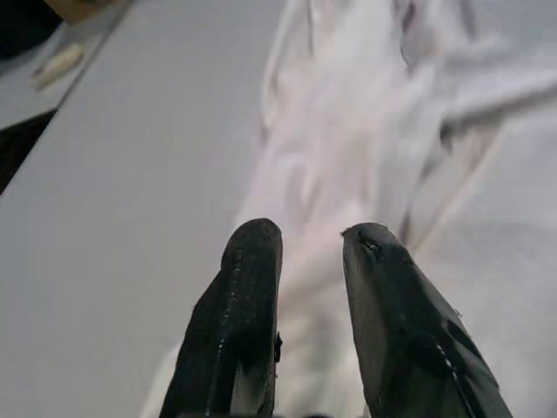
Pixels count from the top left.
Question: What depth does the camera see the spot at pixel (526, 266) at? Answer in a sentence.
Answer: The z-distance from the camera to the spot at pixel (526, 266) is 15.8 centimetres.

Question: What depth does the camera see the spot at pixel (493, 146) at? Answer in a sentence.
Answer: The z-distance from the camera to the spot at pixel (493, 146) is 19.9 centimetres.

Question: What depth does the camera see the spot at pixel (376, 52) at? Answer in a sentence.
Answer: The z-distance from the camera to the spot at pixel (376, 52) is 24.2 centimetres.

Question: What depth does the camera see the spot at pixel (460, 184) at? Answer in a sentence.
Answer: The z-distance from the camera to the spot at pixel (460, 184) is 19.6 centimetres.

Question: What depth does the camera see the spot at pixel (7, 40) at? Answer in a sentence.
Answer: The z-distance from the camera to the spot at pixel (7, 40) is 90.9 centimetres.

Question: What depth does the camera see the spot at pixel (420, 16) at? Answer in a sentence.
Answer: The z-distance from the camera to the spot at pixel (420, 16) is 23.6 centimetres.

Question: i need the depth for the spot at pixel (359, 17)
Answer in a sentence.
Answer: The spot at pixel (359, 17) has a depth from the camera of 26.6 centimetres.

